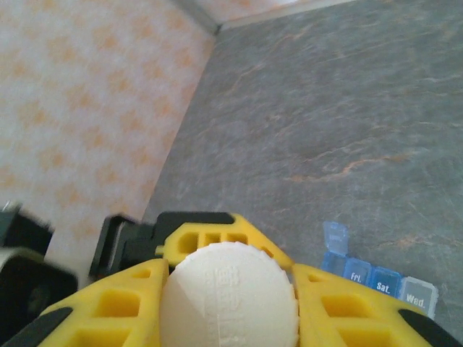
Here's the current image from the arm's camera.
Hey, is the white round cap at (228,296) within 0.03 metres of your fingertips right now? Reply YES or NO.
YES
